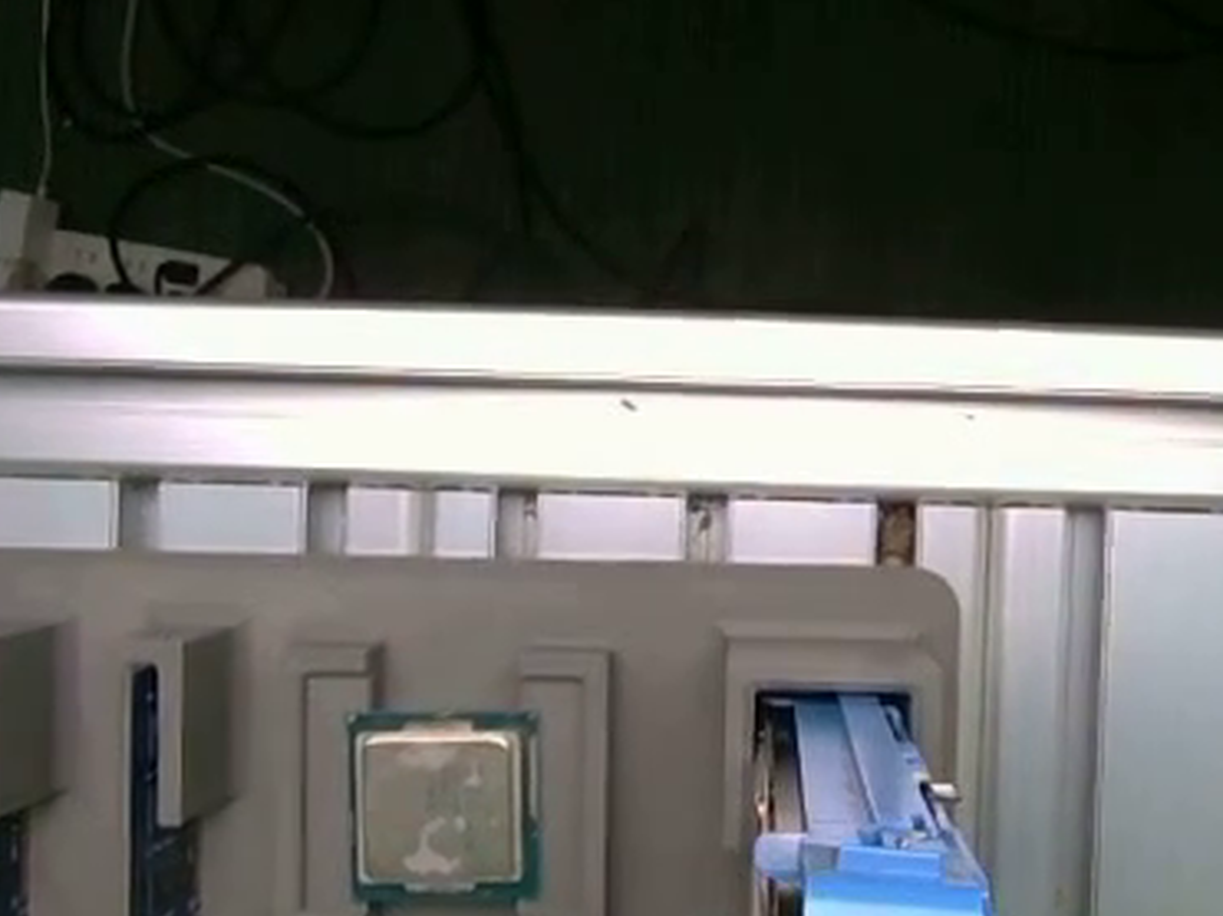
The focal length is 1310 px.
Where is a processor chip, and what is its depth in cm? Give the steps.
Pixel: (440, 789)
Edge pixels: (441, 716), (441, 897)
Apparent size = 897 − 716 = 181 px
True size ≈ 3.6 cm
Depth = focal length × true size / apparent size = 1310 × 3.6 / 181 = 26.1 cm
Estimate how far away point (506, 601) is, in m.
0.27
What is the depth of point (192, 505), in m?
0.27
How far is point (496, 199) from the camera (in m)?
1.10
